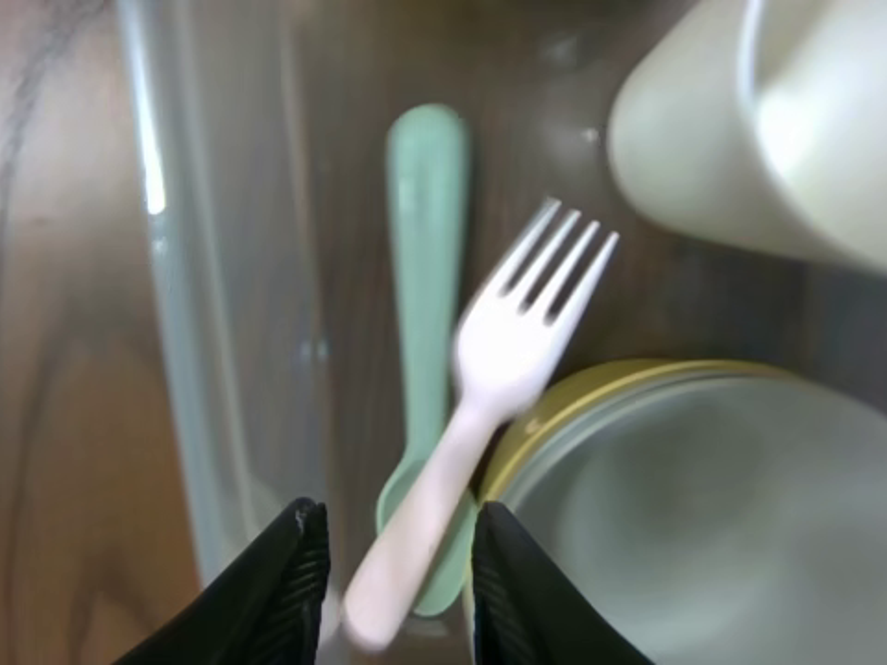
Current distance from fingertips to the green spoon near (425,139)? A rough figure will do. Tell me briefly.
The green spoon near (425,139) sits 5 inches from the gripper's fingertips.
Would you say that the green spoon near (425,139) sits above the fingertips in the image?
Yes.
